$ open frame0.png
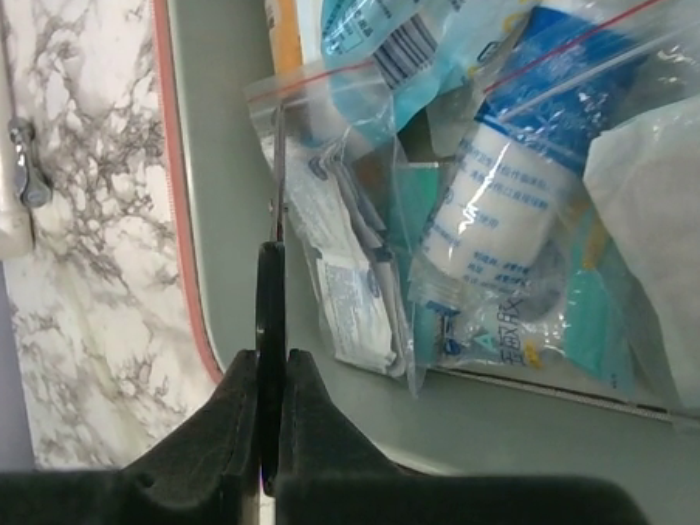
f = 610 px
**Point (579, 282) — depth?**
18 centimeters

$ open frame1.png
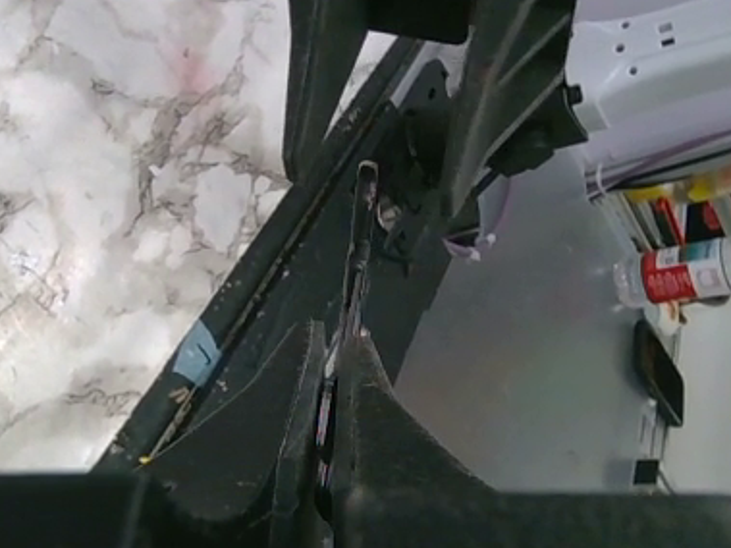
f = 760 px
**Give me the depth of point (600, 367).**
83 centimeters

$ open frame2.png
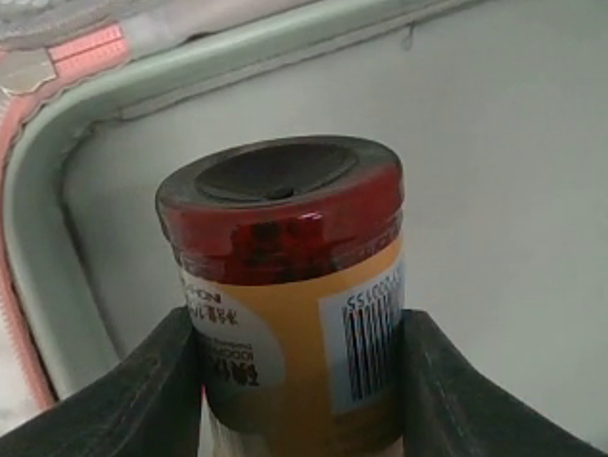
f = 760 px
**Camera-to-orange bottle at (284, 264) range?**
12 centimeters

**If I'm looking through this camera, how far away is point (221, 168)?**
14 centimeters

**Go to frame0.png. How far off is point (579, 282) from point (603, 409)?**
5 centimeters

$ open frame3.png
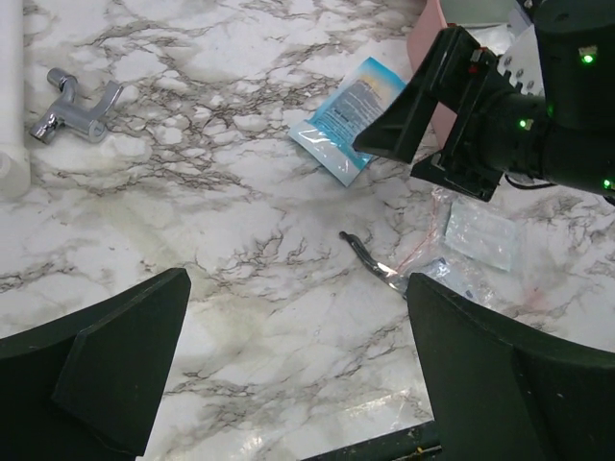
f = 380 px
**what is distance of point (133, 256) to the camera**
38 centimeters

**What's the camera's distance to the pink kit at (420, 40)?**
48 centimeters

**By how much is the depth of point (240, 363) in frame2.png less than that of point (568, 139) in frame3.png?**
10 centimeters

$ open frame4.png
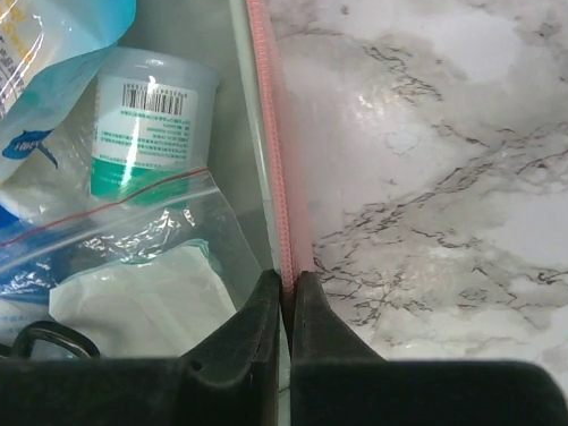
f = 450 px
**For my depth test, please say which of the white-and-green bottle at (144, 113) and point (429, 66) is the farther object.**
Point (429, 66)

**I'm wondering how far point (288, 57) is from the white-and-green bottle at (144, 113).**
7 centimeters

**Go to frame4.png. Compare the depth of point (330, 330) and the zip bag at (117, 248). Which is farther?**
The zip bag at (117, 248)

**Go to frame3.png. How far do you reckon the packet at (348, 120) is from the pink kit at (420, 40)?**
15 centimeters

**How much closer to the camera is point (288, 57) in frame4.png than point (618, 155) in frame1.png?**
70 centimeters

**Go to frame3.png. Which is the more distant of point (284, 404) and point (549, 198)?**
Point (549, 198)

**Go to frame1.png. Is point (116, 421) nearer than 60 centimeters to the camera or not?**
Yes

